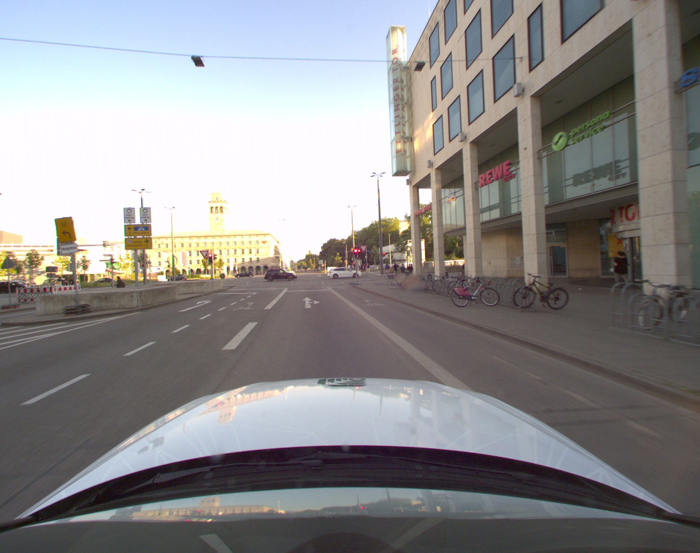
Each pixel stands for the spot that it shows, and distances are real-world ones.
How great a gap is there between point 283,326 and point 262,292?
13.6 m

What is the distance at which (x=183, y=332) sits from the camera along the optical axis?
7.41m

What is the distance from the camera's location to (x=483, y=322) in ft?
24.5

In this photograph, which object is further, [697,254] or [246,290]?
[246,290]

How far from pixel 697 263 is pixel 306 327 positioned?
1421 centimetres

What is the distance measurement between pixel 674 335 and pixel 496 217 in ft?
58.9

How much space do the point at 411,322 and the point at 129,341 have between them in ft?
22.8

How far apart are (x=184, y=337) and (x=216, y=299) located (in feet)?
33.2

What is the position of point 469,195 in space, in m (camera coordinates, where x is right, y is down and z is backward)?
(7.68, -5.17, -19.28)

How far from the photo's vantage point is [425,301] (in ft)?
39.9

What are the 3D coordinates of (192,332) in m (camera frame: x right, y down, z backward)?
(-4.02, 1.39, -7.41)

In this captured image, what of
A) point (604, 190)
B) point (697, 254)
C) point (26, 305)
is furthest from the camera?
point (26, 305)

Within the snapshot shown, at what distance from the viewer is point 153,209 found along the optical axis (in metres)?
16.8

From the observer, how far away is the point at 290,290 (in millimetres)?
22390

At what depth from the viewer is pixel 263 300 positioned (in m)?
15.2

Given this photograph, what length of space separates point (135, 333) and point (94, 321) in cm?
358

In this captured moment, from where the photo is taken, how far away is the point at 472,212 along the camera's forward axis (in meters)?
19.1

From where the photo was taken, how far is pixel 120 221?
16273mm

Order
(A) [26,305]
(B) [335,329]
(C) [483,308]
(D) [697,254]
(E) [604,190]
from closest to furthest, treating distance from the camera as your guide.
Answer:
(B) [335,329]
(C) [483,308]
(D) [697,254]
(E) [604,190]
(A) [26,305]

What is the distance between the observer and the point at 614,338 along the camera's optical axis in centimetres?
582

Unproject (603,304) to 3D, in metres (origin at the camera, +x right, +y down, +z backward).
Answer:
(8.21, 0.90, -10.02)

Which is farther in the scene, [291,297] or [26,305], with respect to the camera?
[26,305]

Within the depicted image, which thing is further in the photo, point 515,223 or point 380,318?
point 515,223
